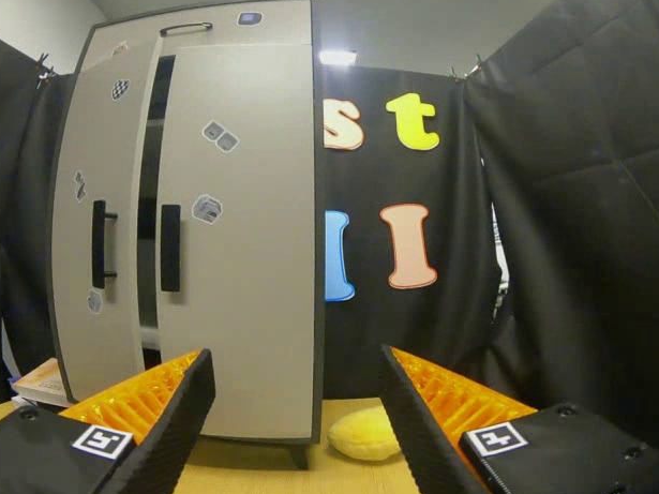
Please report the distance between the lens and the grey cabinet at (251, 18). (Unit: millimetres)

528

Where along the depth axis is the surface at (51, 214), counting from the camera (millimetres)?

509

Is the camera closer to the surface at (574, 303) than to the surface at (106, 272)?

no

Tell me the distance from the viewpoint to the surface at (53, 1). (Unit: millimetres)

968

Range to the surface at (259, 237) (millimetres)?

512

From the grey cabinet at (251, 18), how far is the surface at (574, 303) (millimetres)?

1081

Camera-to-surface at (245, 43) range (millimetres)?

529

